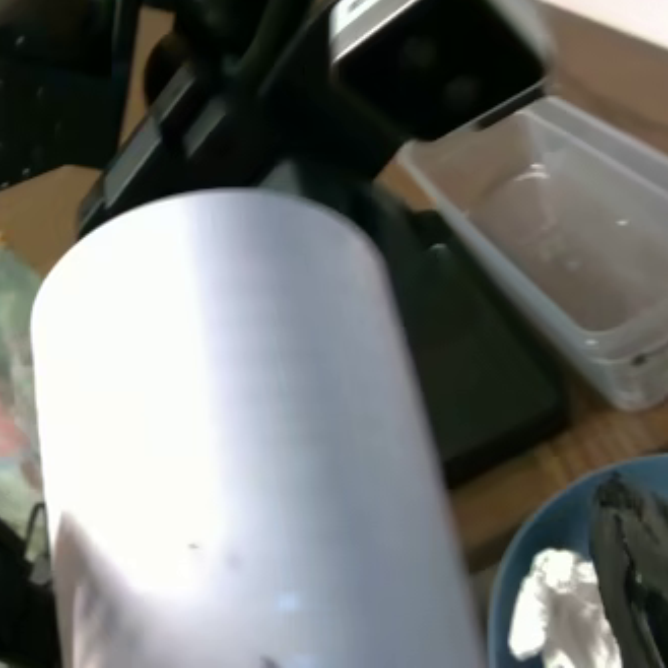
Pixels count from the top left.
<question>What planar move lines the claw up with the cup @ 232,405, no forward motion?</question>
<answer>left: 5 mm, then up: 20 mm</answer>
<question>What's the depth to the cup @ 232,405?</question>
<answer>91 mm</answer>
